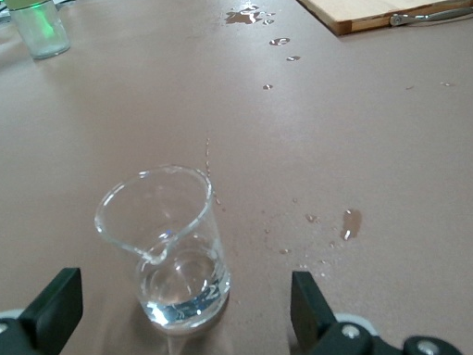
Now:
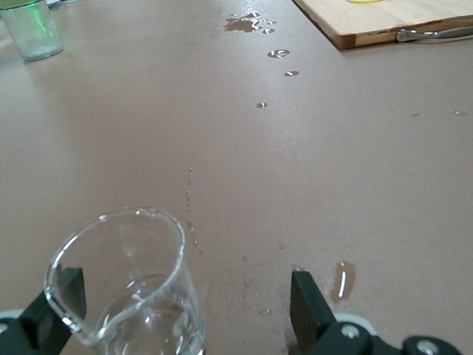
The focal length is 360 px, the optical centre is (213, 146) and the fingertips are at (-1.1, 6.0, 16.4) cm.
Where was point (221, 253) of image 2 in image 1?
[242, 209]
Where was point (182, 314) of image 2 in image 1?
[208, 262]
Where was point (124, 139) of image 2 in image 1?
[140, 123]
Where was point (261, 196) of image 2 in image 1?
[273, 162]
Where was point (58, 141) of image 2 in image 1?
[78, 128]
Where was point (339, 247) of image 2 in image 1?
[346, 198]
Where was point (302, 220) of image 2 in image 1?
[311, 179]
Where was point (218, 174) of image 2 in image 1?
[233, 146]
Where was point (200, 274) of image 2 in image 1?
[225, 226]
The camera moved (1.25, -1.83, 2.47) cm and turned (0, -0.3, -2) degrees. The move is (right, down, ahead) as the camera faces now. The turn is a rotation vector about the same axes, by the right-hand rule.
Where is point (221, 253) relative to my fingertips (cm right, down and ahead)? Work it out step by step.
In image 1: (242, 209)
Lens distortion: small
Without the rotation = (242, 209) rotated by (0, 0.3, 2) degrees = (242, 210)
Parallax in y = 210 - 253 = -43 px
Pixels from centre = 210 - 146 = 64 px
Depth = (focal length · move down - pixels from centre · move ahead) / parallax = (360 · (-1.83) - 64 · 2.47) / (-43) = (-658.8 - 158.08) / (-43) = -816.88 / (-43) = 19.0 cm
Right of the camera = (x - centre x) · depth / focal length = (221 - 213) · 19.0 / 360 = 0.4 cm
Down from the camera = (y - centre y) · depth / focal length = (253 - 146) · 19.0 / 360 = 5.6 cm
Offset = (right, down, depth) - fingertips = (0.4, 5.6, 19.0) - (-1.1, 6.0, 16.4) = (1.5, -0.4, 2.6) cm
Between the fingers? no
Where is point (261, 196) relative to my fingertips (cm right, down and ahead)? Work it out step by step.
In image 1: (273, 162)
Lens distortion: small
Without the rotation = (273, 162) rotated by (0, 0.3, 2) degrees = (274, 164)
Parallax in y = 164 - 196 = -32 px
Pixels from centre = 164 - 146 = 18 px
Depth = (focal length · move down - pixels from centre · move ahead) / parallax = (360 · (-1.83) - 18 · 2.47) / (-32) = (-658.8 - 44.46) / (-32) = -703.26 / (-32) = 22.0 cm
Right of the camera = (x - centre x) · depth / focal length = (261 - 213) · 22.0 / 360 = 2.9 cm
Down from the camera = (y - centre y) · depth / focal length = (196 - 146) · 22.0 / 360 = 3.1 cm
Offset = (right, down, depth) - fingertips = (2.9, 3.1, 22.0) - (-1.1, 6.0, 16.4) = (4.0, -2.9, 5.6) cm
Between the fingers? no
